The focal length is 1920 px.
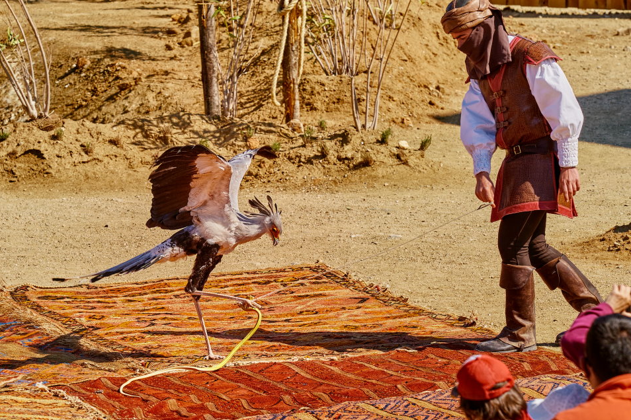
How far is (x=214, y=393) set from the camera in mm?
9055

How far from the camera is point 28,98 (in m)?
23.3

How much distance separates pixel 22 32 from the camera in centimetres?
2219

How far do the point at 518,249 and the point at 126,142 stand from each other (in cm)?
1281

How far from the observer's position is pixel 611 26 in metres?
32.0

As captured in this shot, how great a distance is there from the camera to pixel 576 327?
5.16 meters

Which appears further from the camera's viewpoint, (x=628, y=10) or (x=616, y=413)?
(x=628, y=10)

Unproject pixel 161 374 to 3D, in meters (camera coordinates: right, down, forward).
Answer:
(-0.77, 0.83, 9.68)

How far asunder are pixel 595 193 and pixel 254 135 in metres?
5.04

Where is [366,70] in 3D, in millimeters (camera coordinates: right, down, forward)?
(709, -1961, 26951)

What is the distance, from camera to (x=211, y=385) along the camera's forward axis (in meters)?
9.32

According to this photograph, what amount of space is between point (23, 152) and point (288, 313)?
10.0 metres

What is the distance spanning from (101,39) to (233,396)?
63.2 feet

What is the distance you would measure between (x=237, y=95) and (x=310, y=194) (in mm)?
5340

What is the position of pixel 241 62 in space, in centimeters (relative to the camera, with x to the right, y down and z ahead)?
(-98, -195, 2534)

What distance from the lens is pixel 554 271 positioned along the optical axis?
10264mm

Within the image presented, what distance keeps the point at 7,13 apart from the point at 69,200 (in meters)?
10.00

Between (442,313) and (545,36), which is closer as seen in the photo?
(442,313)

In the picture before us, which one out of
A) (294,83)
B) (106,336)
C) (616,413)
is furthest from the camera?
(294,83)

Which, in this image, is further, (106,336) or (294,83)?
(294,83)

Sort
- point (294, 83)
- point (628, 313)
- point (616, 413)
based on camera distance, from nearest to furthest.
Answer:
1. point (616, 413)
2. point (628, 313)
3. point (294, 83)

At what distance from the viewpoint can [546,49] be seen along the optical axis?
388 inches

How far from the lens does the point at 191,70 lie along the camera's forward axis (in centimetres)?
2665
